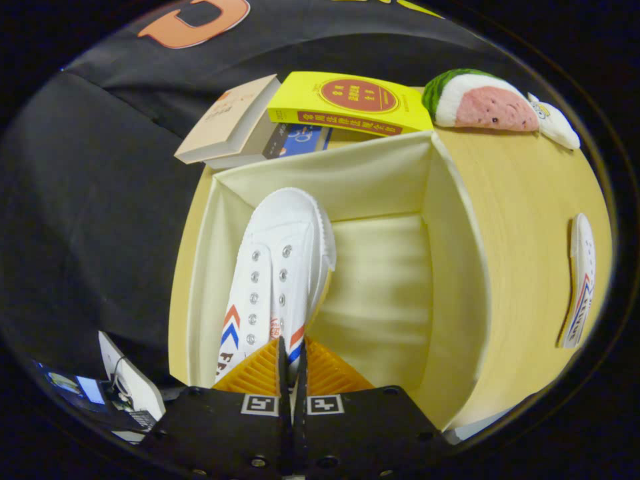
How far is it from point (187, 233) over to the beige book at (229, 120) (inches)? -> Best guess: 11.5 in.
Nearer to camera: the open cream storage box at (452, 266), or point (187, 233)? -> Going with the open cream storage box at (452, 266).
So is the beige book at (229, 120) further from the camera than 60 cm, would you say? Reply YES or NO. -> NO
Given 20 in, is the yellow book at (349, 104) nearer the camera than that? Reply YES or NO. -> YES
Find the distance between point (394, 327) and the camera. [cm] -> It's 21.8 cm away.
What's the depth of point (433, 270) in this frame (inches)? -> It's 8.8 in away.
